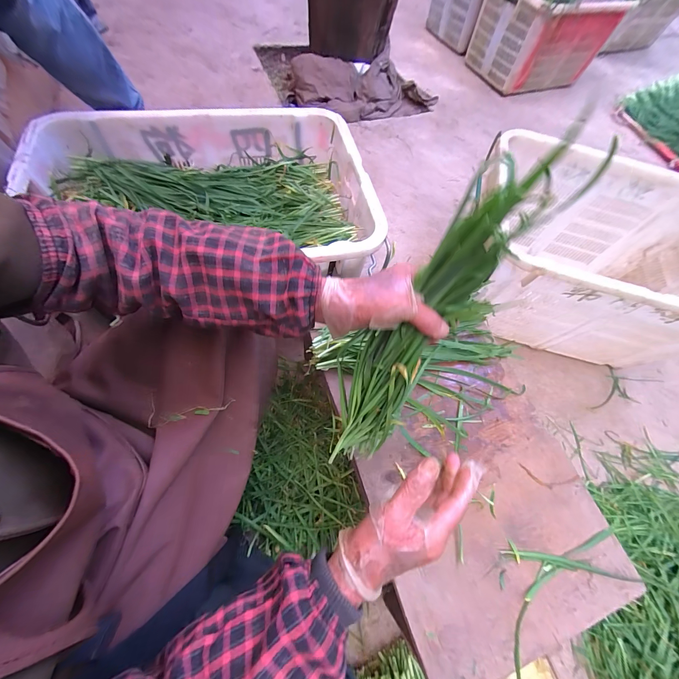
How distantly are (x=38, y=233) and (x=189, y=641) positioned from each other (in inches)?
14.22

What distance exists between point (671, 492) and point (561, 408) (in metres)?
0.301

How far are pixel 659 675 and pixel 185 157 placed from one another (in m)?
1.512

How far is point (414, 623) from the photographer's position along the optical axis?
15.41 inches

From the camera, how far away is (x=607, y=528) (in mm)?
455

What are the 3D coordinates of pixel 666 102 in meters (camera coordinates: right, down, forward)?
(1.457, -1.060, 1.308)

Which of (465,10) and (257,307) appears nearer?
(257,307)

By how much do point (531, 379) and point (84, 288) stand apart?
0.991m

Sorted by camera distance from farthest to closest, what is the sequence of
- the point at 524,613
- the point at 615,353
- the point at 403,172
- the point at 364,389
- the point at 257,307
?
the point at 403,172
the point at 615,353
the point at 524,613
the point at 364,389
the point at 257,307

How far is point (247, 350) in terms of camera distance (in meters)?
0.441

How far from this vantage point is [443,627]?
39.3 cm

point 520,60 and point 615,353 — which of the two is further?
point 520,60

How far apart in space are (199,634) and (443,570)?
328 millimetres

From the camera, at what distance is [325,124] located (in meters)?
0.715

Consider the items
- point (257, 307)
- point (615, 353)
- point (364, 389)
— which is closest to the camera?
point (257, 307)

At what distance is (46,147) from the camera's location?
23.55 inches

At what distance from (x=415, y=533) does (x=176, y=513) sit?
1.005 feet

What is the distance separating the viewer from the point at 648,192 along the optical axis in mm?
778

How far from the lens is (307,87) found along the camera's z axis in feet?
3.937

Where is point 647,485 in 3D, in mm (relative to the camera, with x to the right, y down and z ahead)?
(767, 363, 732)

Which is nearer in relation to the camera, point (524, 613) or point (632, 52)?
point (524, 613)

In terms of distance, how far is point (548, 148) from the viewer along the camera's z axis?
746mm

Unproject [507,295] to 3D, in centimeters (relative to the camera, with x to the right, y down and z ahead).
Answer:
(40.1, -10.5, 70.0)
